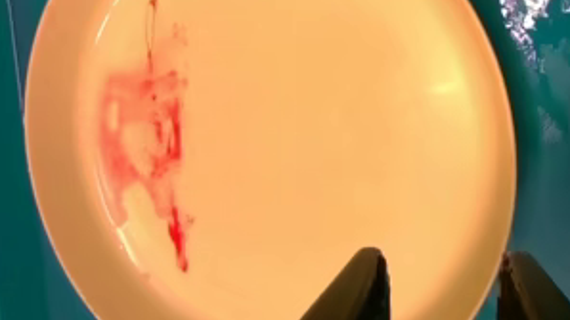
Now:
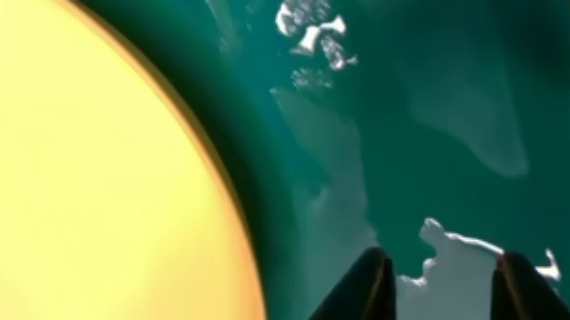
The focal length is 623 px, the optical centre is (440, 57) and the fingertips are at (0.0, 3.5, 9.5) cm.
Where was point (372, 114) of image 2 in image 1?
out of view
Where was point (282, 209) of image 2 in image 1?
[533, 137]
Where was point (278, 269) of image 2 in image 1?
[527, 180]
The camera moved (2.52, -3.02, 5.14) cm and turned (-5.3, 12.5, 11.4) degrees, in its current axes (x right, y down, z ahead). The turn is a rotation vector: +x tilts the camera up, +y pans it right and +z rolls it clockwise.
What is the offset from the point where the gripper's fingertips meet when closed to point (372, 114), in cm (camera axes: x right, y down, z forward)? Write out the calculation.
Same point in image 1: out of view, so can't triangulate
Depth ≈ 14.8 cm
Right of the camera = (x − centre x) × depth ÷ focal length = (372 − 440) × 14.8 ÷ 623 = -1.6 cm
Down from the camera = (y − centre y) × depth ÷ focal length = (114 − 57) × 14.8 ÷ 623 = 1.4 cm
From the fingertips = (right, down, depth) − fingertips = (-1.6, 1.4, 14.8) − (0.0, 3.5, 9.5) = (-1.6, -2.1, 5.3) cm
Would closing now pinch that exact spot? no
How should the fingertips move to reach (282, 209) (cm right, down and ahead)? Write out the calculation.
Same point in image 1: (533, 137)
Lens distortion: small
Corrected for the turn = (533, 137) rotated by (5.3, -12.5, -11.4) degrees = (405, 72)
Shift in y = 72 − 209 = -137 px
Pixels from centre = 72 − 57 = 15 px
Depth = (focal length × move down − pixels from centre × move ahead) ÷ shift = (623 × (-3.02) − 15 × 5.14) ÷ (-137) = (-1881.46 − 77.1) ÷ (-137) = -1958.56 ÷ (-137) = 14.3 cm
Right of the camera = (x − centre x) × depth ÷ focal length = (282 − 440) × 14.3 ÷ 623 = -3.6 cm
Down from the camera = (y − centre y) × depth ÷ focal length = (209 − 57) × 14.3 ÷ 623 = 3.5 cm
From the fingertips = (right, down, depth) − fingertips = (-3.6, 3.5, 14.3) − (0.0, 3.5, 9.5) = (-3.6, 0.0, 4.8) cm
Would closing now pinch that exact spot? no
